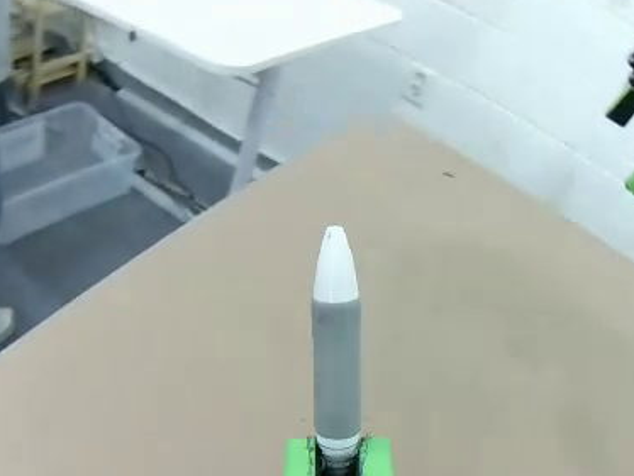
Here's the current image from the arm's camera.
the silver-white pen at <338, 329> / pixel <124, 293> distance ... 0.36 m
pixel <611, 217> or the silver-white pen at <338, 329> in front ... The silver-white pen at <338, 329>
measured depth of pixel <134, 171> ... 1.93 m
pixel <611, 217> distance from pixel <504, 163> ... 0.35 m
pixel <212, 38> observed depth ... 0.85 m
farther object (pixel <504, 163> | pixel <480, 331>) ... Pixel <504, 163>
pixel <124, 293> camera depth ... 0.45 m
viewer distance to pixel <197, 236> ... 0.53 m
